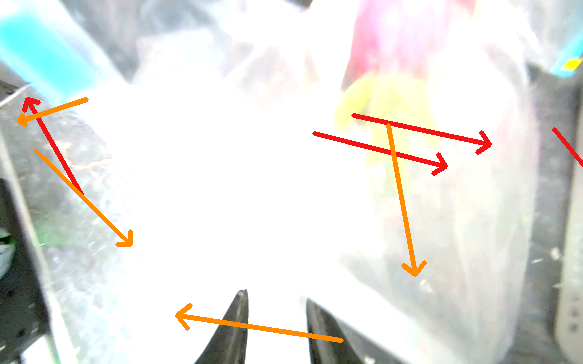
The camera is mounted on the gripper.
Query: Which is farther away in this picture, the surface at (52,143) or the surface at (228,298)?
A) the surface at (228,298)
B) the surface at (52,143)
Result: B) the surface at (52,143)
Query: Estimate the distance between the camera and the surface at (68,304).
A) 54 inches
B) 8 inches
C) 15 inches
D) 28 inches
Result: B) 8 inches
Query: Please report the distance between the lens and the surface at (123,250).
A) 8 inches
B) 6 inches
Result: A) 8 inches
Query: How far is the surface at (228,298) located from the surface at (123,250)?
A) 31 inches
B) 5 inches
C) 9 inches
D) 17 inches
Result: B) 5 inches
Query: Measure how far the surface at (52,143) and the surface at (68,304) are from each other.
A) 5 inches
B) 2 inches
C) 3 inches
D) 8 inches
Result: D) 8 inches
